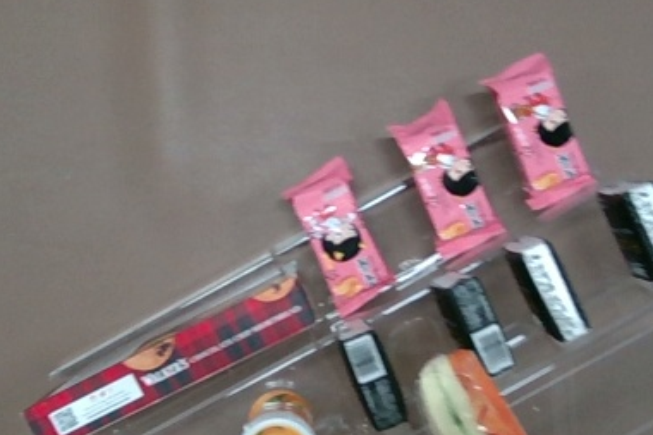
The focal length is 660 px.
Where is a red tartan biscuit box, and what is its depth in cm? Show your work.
Pixel: (270, 315)
Opposite edges: (33, 431), (307, 297)
Apparent span = √((307 − 33)² + (431 − 297)²) = 305 px
Physical span ≈ 23.6 cm
Depth = focal length × physical span / apparent span = 660 × 23.6 / 305 = 51.1 cm
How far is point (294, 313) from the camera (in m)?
0.505
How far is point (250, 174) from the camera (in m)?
0.614
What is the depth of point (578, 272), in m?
0.609
